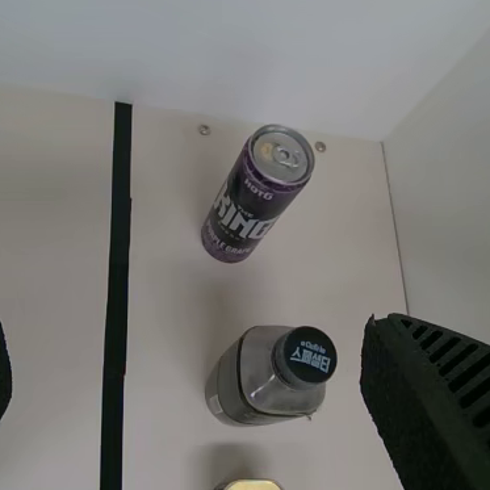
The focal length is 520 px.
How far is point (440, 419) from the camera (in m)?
0.077
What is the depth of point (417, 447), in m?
0.083
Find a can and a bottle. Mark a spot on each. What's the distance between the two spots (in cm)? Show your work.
Can: pixel (272, 167), depth ≈ 39.2 cm
Bottle: pixel (269, 377), depth ≈ 34.7 cm
Gap across the image ≈ 15.3 cm
Depth gap = 39.2 - 34.7 = 4.5 cm
Distance = √(gap across the image² + depth gap²) = √(15.3² + 4.5²) = 15.9 cm
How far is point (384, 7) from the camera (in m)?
0.454
